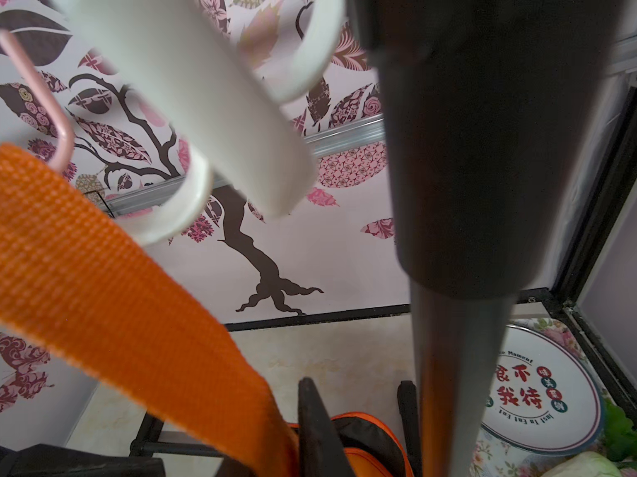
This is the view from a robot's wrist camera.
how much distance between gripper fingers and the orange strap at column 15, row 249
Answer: 8.2 centimetres
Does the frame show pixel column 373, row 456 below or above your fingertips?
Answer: below
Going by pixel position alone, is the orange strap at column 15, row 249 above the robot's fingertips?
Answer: yes
